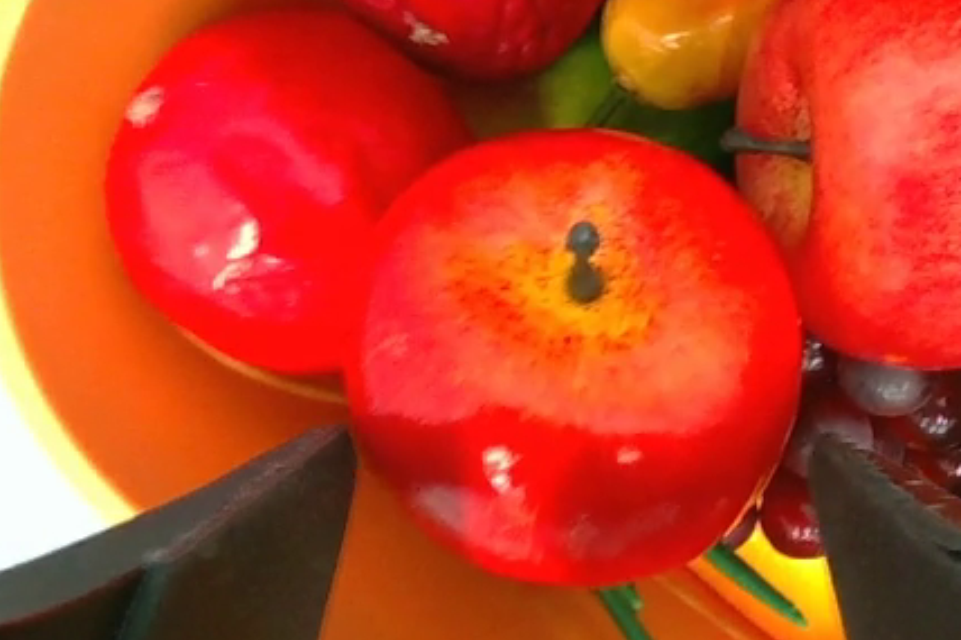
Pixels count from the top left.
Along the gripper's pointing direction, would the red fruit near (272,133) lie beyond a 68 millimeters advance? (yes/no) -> No.
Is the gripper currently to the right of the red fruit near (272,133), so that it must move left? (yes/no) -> Yes.
